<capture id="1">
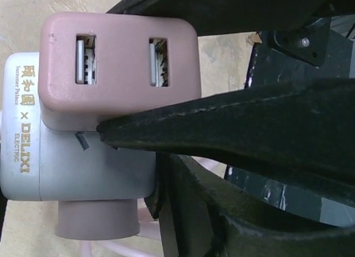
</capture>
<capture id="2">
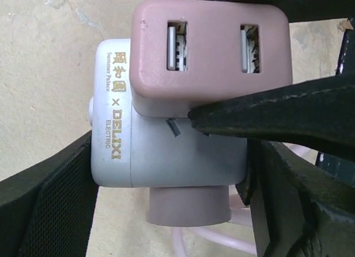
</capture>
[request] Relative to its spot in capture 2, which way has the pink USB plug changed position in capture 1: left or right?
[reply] left
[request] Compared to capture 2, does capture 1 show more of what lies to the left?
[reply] no
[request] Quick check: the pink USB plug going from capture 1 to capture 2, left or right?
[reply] right
